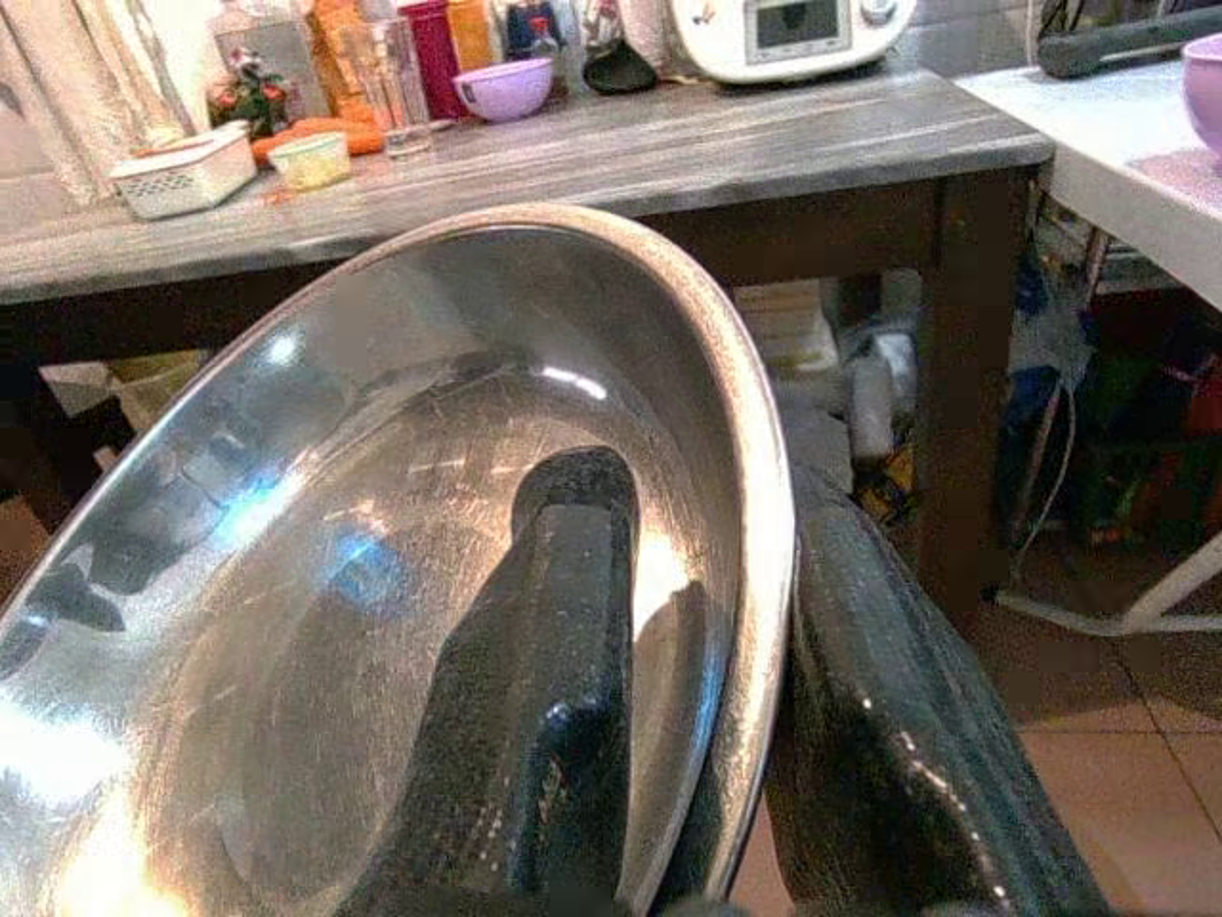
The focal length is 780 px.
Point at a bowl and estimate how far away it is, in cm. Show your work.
Location: (510, 90)
Opposite edges: (465, 101), (551, 82)
Size in the image = sqrt((551 - 465)^2 + (101 - 82)^2) = 88 px
True size ≈ 11.7 cm
Distance from the camera = focal length * true size / size in the image = 780 * 11.7 / 88 = 103.7 cm
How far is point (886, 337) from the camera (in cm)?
119.5
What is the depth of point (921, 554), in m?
0.801
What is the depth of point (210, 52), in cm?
124.6
